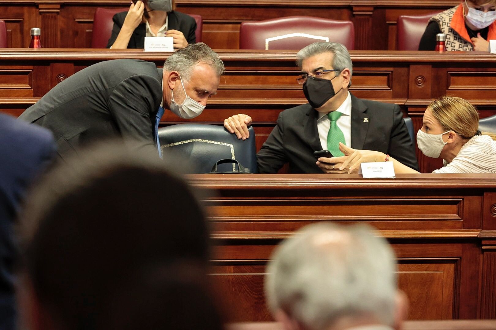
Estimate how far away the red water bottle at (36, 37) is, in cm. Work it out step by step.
Opposite edges: (35, 27), (35, 48)
Physical span ~ 11.9 cm
Span in pixels = 48 - 27 = 21 px
Focal length ~ 1280 px
Distance = focal length * physical span / span in pixels = 1280 * 11.9 / 21 = 725.3 cm
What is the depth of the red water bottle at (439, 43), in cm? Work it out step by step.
Opposite edges: (441, 33), (440, 51)
Physical span ~ 10.4 cm
Span in pixels = sqrt((441 - 440)**2 + (51 - 33)**2) = 18 px
Distance = focal length * physical span / span in pixels = 1280 * 10.4 / 18 = 739.6 cm
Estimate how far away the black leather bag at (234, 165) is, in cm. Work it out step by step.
Opposite edges: (210, 173), (250, 173)
Physical span ~ 15.9 cm
Span in pixels = 250 - 210 = 40 px
Distance = focal length * physical span / span in pixels = 1280 * 15.9 / 40 = 508.8 cm
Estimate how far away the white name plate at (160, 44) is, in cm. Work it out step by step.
Opposite edges: (144, 44), (173, 44)
Physical span ~ 15.6 cm
Span in pixels = 173 - 144 = 29 px
Distance = focal length * physical span / span in pixels = 1280 * 15.6 / 29 = 688.6 cm
